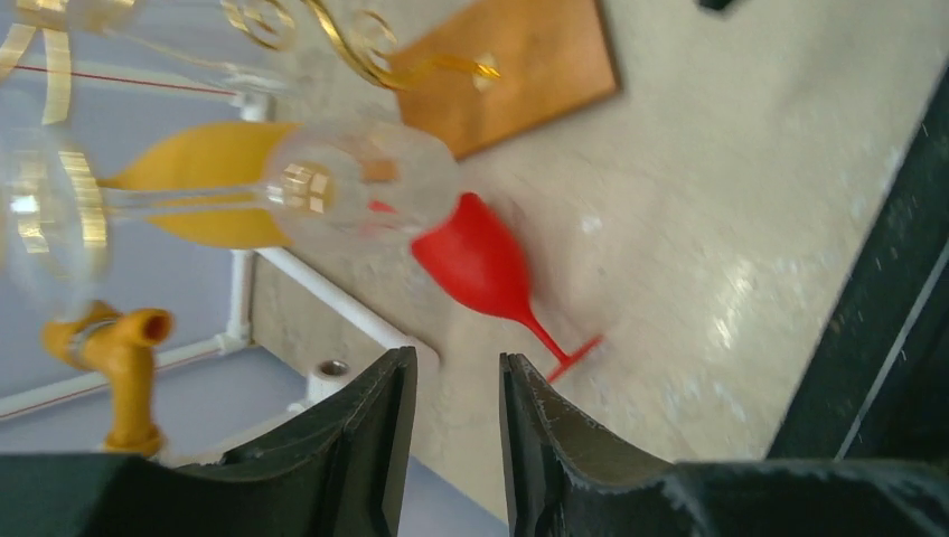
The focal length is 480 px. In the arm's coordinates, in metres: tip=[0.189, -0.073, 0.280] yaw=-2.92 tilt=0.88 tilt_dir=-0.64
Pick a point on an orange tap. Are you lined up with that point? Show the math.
Orange tap: pixel (103, 344)
Where the gripper would land, going straight down: (689, 244)
Offset right in the picture ≈ -0.218 m
Offset up in the picture ≈ -0.041 m
Picture right, in the arm's axes = (cos(yaw), sin(yaw)) = (cos(-2.92), sin(-2.92)) = (-0.976, -0.220)
Picture up, in the arm's axes = (-sin(yaw), cos(yaw)) = (0.220, -0.976)
Move = offset right · picture right + offset up · picture up = -0.218 · (-0.976, -0.220) + (-0.041) · (0.220, -0.976) = (0.204, 0.088) m
Target = tip + move = (0.189, -0.073) + (0.204, 0.088) = (0.393, 0.015) m
Length of the move = √(0.204² + 0.088²) = 0.222 m
Lined up (within 0.02 m)? 0.222 ≥ 0.02, so no
